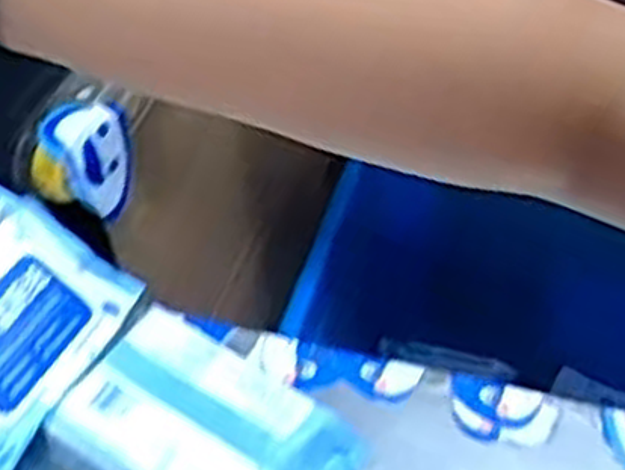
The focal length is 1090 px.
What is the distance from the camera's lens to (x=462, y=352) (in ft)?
5.076

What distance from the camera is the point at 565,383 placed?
5.080 feet

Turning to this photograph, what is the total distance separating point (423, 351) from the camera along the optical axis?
5.083 ft

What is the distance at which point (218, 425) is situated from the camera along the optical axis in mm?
617

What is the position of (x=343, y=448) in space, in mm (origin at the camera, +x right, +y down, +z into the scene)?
(17, 118, 624)

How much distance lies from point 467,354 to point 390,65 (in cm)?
121.9

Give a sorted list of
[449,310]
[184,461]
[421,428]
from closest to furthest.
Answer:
[184,461] → [421,428] → [449,310]

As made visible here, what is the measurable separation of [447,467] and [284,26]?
0.376 meters

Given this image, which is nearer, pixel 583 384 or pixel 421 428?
pixel 421 428

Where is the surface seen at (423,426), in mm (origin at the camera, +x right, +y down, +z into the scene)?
(65, 114, 672)

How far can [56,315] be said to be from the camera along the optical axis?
667mm

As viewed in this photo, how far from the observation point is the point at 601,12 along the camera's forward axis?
0.368 m

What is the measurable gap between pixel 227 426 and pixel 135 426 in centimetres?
5.1

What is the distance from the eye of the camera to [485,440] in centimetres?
67.2

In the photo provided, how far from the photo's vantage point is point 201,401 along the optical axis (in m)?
0.627

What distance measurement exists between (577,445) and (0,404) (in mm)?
341

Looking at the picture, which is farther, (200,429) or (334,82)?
(200,429)

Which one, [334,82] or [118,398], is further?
[118,398]

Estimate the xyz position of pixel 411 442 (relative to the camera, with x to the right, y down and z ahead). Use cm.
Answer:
(5.7, 12.1, 66.4)

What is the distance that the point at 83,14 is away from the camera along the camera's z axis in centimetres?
34.8

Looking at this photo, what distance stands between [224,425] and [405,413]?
4.71 inches

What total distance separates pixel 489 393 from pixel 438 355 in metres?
0.868

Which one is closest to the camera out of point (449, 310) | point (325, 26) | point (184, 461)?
point (325, 26)
